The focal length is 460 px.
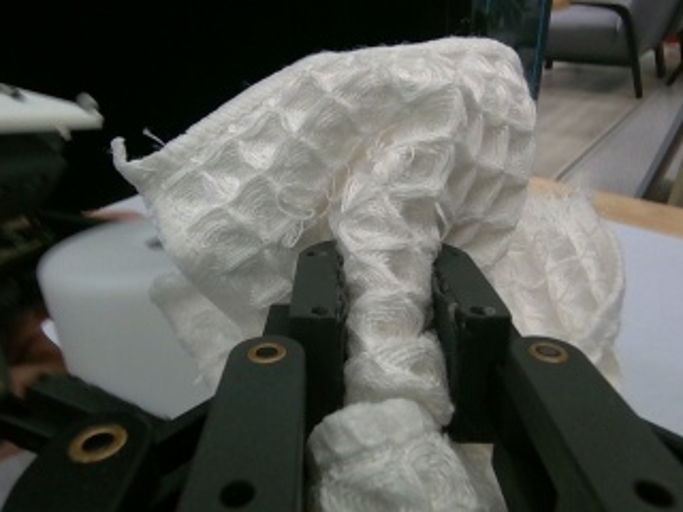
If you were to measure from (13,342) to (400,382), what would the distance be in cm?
17.2

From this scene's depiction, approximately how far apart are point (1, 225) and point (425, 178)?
0.526 ft

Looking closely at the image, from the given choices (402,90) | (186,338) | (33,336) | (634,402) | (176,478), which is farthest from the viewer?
(634,402)

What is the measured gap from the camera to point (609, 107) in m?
2.59

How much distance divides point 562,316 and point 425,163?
5.5 cm

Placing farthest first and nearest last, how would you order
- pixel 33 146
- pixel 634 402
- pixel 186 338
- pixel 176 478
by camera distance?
pixel 634 402
pixel 33 146
pixel 186 338
pixel 176 478

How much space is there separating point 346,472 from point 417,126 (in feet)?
0.23

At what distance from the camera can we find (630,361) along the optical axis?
0.27m

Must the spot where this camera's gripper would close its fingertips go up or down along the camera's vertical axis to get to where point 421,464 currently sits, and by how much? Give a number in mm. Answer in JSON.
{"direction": "down", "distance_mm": 22}

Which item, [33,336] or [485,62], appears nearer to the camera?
[485,62]

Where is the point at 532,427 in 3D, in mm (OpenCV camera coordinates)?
(26, 24, 63)

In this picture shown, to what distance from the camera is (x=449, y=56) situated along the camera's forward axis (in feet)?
0.36

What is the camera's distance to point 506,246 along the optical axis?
0.404 feet

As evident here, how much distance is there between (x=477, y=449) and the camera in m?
0.08

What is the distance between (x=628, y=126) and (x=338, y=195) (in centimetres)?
271.6

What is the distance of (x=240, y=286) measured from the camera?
103 mm

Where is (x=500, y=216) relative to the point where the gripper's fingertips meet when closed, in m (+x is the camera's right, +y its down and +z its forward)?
(0.031, -0.018, 0.004)

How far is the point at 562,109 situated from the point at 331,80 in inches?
116.16

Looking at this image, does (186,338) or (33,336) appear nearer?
(186,338)

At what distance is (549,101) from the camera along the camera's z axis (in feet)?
9.13

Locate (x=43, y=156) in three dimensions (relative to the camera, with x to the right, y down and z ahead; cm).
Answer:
(-10.6, -3.6, 16.5)

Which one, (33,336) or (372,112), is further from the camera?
(33,336)

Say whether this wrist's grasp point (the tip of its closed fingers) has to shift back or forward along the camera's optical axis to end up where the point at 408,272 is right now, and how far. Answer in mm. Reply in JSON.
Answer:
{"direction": "back", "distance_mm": 22}

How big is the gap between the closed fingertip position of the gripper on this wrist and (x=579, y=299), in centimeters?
5.2

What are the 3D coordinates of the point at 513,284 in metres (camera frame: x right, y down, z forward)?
(0.045, 0.007, 0.120)

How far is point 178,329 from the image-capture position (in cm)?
11.8

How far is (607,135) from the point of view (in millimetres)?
2253
